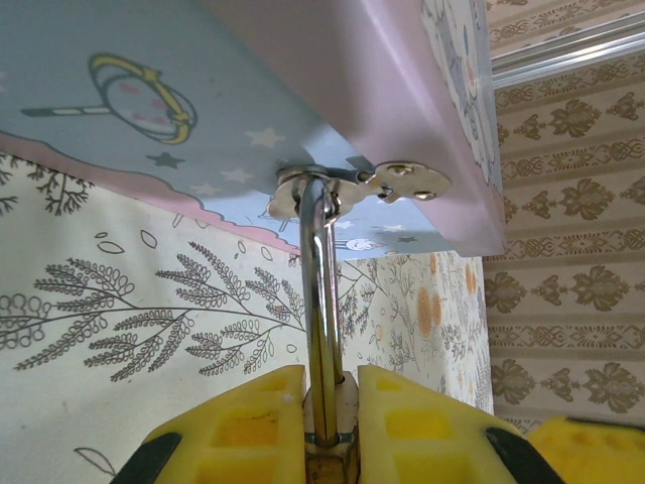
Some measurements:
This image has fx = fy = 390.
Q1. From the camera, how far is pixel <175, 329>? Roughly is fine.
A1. Approximately 10 cm.

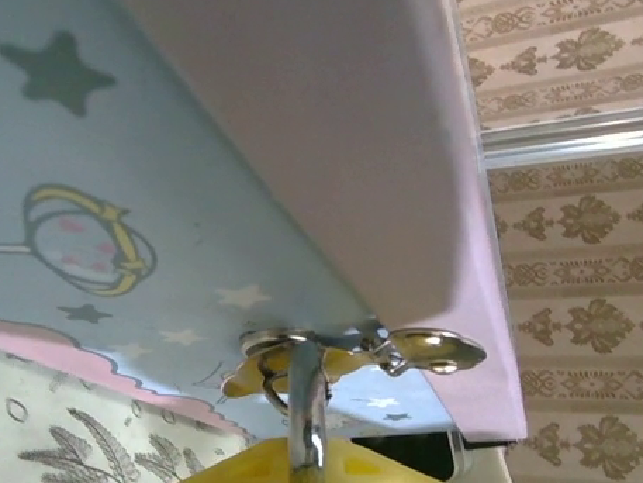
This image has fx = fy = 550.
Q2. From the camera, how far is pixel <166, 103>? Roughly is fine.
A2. Approximately 4 cm.

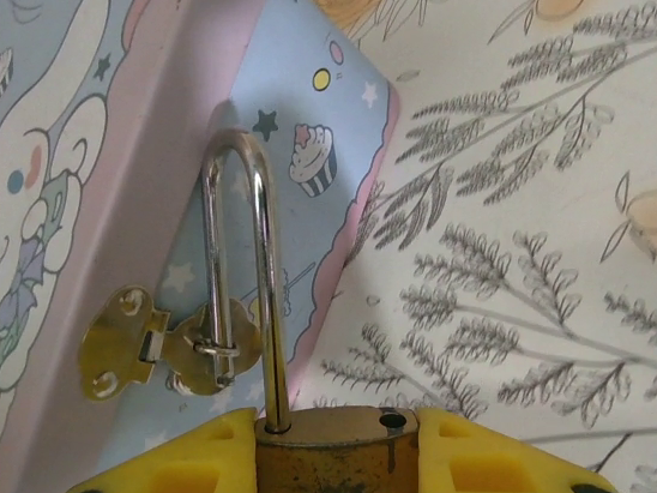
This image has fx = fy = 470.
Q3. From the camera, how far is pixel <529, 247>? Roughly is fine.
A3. Approximately 11 cm.

